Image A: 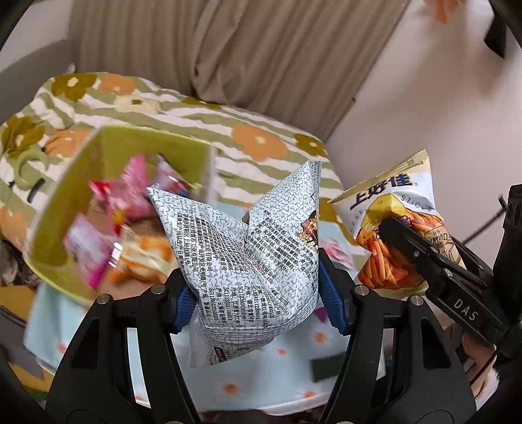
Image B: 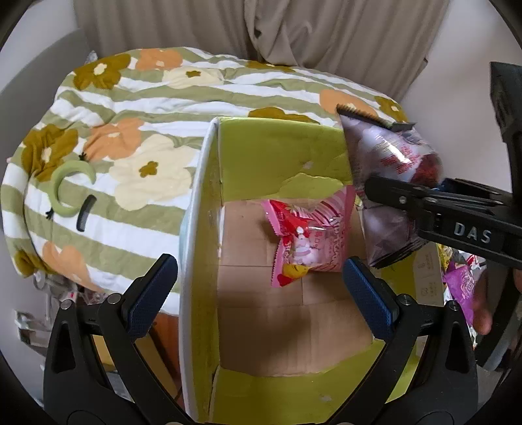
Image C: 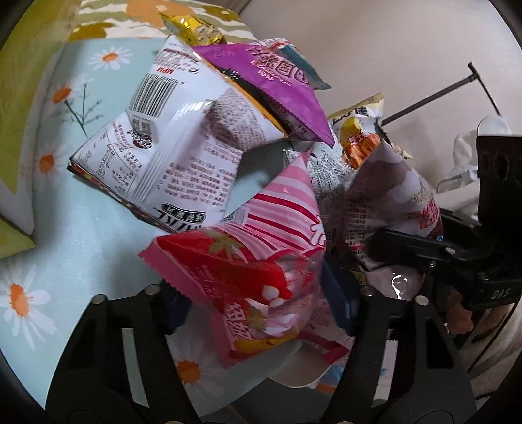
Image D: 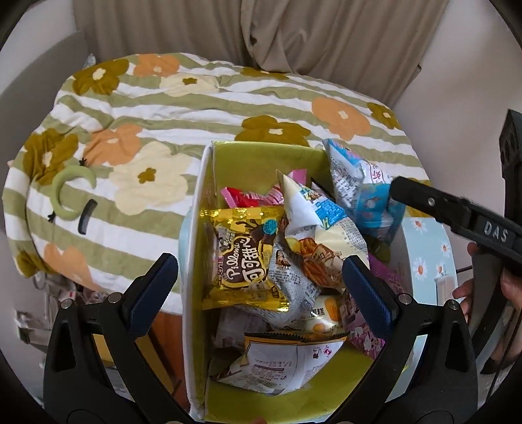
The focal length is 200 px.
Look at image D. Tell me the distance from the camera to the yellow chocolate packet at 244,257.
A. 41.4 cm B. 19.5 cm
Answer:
B
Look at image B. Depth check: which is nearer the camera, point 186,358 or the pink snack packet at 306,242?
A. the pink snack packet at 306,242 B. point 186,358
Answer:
B
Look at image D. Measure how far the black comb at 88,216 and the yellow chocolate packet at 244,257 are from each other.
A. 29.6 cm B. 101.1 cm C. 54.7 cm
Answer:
C
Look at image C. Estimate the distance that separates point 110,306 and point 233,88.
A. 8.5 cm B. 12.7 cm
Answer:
B
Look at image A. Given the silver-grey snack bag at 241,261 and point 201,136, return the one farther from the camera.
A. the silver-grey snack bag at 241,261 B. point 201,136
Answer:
B
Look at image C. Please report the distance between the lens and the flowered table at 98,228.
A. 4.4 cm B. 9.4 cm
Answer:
B
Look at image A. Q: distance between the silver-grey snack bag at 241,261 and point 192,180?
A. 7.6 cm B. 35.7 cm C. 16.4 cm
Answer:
B
